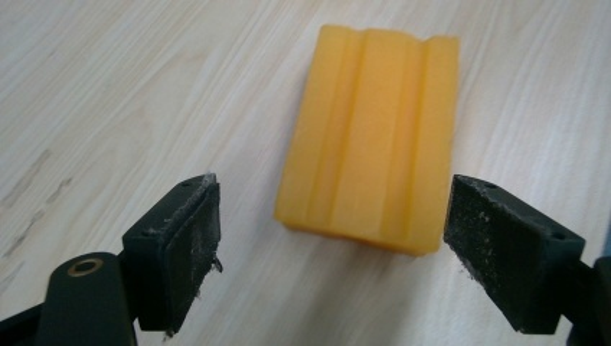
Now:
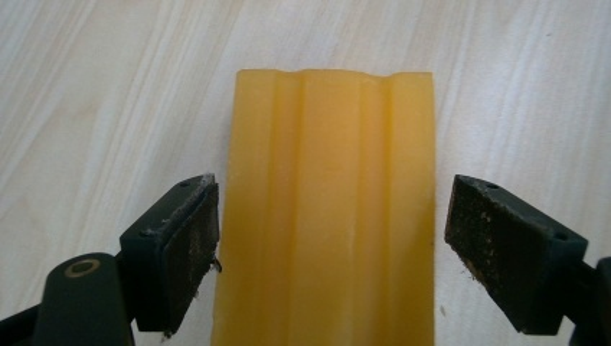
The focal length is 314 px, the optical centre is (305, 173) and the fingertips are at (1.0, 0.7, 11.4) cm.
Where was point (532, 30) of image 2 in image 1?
[538, 36]
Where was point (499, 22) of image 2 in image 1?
[513, 28]
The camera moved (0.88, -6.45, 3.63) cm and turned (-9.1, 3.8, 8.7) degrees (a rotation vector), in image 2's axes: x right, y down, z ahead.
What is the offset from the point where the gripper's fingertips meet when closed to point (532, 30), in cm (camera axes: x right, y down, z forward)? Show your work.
Same point in image 1: (538, 36)
Lens distortion: small
Corrected for the turn = (538, 36) rotated by (9.1, -3.8, -8.7) degrees = (499, -55)
Shift in y = -55 - 30 = -85 px
Pixels from centre = -55 - 173 = -228 px
Depth = (focal length × move down - pixels from centre × move ahead) / shift = (314 × (-6.45) - (-228) × 3.63) / (-85) = (-2025.3 - (-827.64)) / (-85) = -1197.66 / (-85) = 14.1 cm
Right of the camera = (x - centre x) × depth / focal length = (532 - 305) × 14.1 / 314 = 10.2 cm
Down from the camera = (y - centre y) × depth / focal length = (30 - 173) × 14.1 / 314 = -6.4 cm
From the fingertips = (right, down, depth) - fingertips = (10.2, -6.4, 14.1) - (1.0, 0.7, 11.4) = (9.2, -7.1, 2.7) cm
Between the fingers? no
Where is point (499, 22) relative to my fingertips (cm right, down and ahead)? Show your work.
Same point in image 1: (513, 28)
Lens distortion: small
Corrected for the turn = (513, 28) rotated by (9.1, -3.8, -8.7) degrees = (474, -61)
Shift in y = -61 - 22 = -83 px
Pixels from centre = -61 - 173 = -234 px
Depth = (focal length × move down - pixels from centre × move ahead) / shift = (314 × (-6.45) - (-234) × 3.63) / (-83) = (-2025.3 - (-849.42)) / (-83) = -1175.88 / (-83) = 14.2 cm
Right of the camera = (x - centre x) × depth / focal length = (499 - 305) × 14.2 / 314 = 8.8 cm
Down from the camera = (y - centre y) × depth / focal length = (22 - 173) × 14.2 / 314 = -6.8 cm
From the fingertips = (right, down, depth) - fingertips = (8.8, -6.8, 14.2) - (1.0, 0.7, 11.4) = (7.8, -7.5, 2.8) cm
Between the fingers? no
